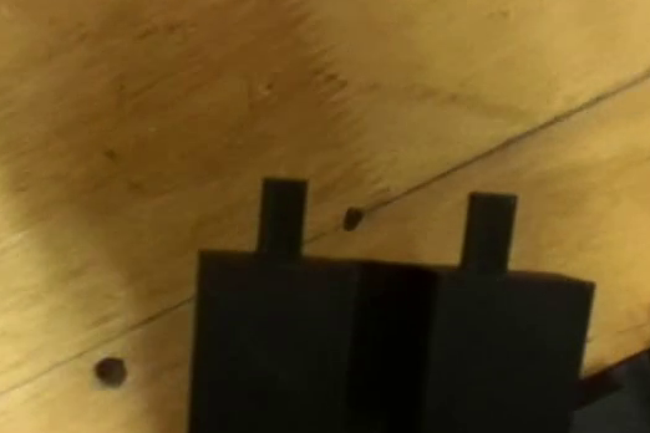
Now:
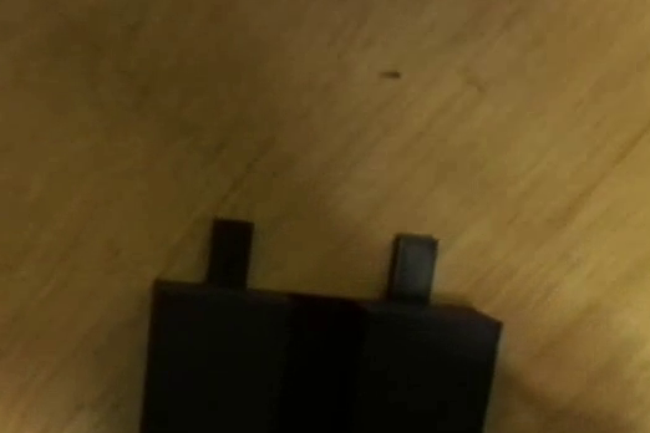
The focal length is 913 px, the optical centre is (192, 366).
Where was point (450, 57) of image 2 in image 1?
out of view
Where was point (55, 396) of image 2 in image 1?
out of view
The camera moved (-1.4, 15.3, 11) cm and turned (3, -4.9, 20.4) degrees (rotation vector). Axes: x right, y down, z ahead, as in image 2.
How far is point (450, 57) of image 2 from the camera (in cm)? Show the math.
In image 1: out of view, so can't triangulate
Depth ≈ 16.8 cm
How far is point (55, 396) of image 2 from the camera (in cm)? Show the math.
In image 1: out of view, so can't triangulate
Depth ≈ 18.1 cm
